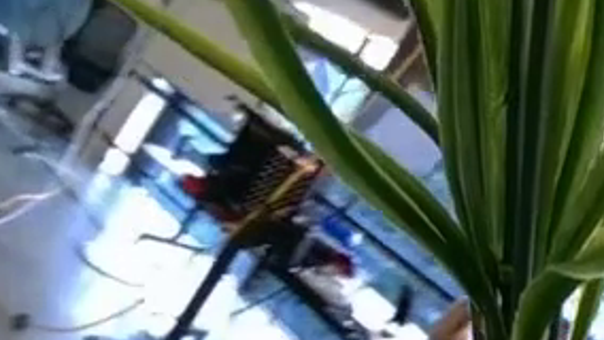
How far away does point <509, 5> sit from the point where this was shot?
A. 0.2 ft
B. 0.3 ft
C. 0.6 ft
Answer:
B.
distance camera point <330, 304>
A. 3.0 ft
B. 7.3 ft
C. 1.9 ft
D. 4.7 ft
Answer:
B.
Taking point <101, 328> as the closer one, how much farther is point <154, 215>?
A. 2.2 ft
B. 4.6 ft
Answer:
B.
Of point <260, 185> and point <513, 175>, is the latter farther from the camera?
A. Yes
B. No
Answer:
B.
